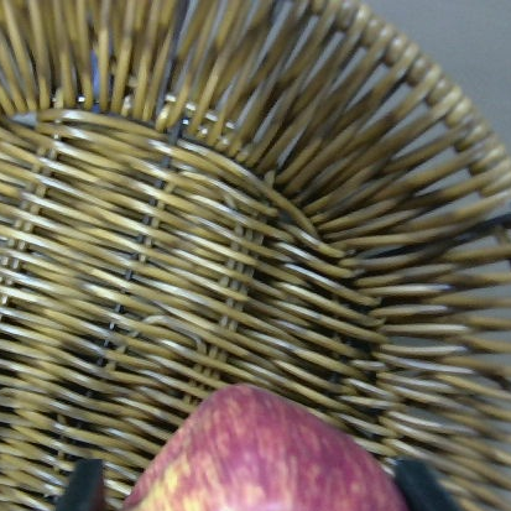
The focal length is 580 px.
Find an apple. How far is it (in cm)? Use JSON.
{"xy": [257, 500], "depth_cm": 11.2}
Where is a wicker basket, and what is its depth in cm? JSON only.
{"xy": [123, 209], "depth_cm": 17.3}
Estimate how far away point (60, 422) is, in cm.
18.1
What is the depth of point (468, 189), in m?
0.136
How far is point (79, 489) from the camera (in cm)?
12.8
